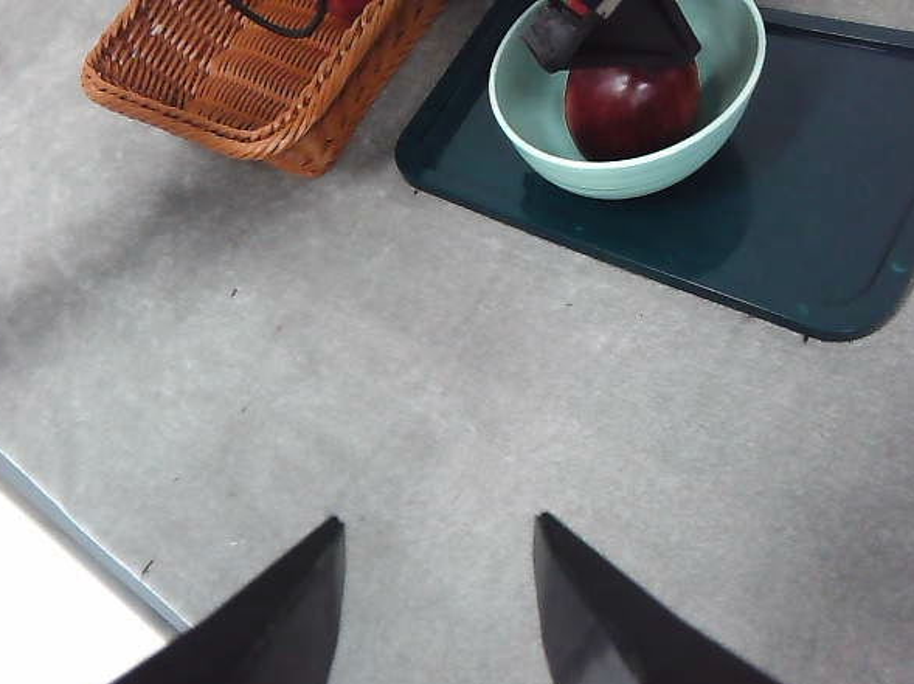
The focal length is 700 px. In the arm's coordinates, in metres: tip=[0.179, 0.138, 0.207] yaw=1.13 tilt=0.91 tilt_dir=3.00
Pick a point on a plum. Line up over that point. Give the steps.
Plum: pixel (633, 106)
Spot straight below the gripper: (600, 654)
Gap right in the picture ≈ 0.047 m
Gap up in the picture ≈ 0.221 m
Picture right, in the arm's axes = (cos(yaw), sin(yaw)) = (cos(1.13), sin(1.13)) = (0.427, 0.904)
Picture up, in the arm's axes = (-sin(yaw), cos(yaw)) = (-0.904, 0.427)
Move = gap right × picture right + gap up × picture up = 0.047 × (0.427, 0.904) + 0.221 × (-0.904, 0.427) = (-0.180, 0.137) m
Goal = tip + move = (0.179, 0.138) + (-0.180, 0.137) = (-0.001, 0.275) m
Distance to move = √((-0.180)² + 0.137²) = 0.226 m
Lined up before the move (within 0.02 m)? 0.226 ≥ 0.02, so no
